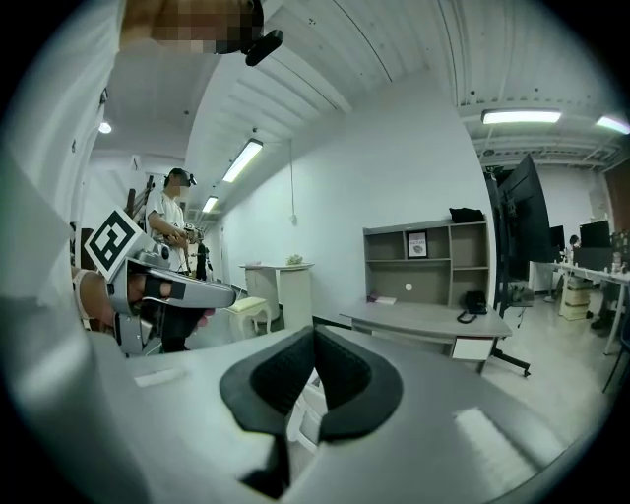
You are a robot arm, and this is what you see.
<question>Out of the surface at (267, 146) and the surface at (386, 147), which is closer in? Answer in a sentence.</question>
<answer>Between the surface at (386, 147) and the surface at (267, 146), the nearer to the camera turns out to be the surface at (386, 147).</answer>
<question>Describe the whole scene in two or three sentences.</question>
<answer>A fisheye view shows a bright indoor workspace with white walls, a ribbed white ceiling and long fluorescent lights. A grey desk with a shelved hutch stands against the wall, with a small white table and chair to its left and monitors on tables to the right. Black gripper fingers fill the lower middle, while another handheld device with a black-and-white square marker and a standing person are on the left.</answer>
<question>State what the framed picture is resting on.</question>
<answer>The framed picture is on a shelf of the grey desk's hutch.</answer>
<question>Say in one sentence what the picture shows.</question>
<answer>The picture shows a gripper's view of an office-like room with a grey desk and hutch, a person standing on the left, and computer monitors on the right.</answer>
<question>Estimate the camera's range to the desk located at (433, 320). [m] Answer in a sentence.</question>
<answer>Along the camera's viewing axis, the desk located at (433, 320) is 0.68 m out.</answer>
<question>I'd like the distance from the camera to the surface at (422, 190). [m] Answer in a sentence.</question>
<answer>The scene depth at the surface at (422, 190) is 0.94 m.</answer>
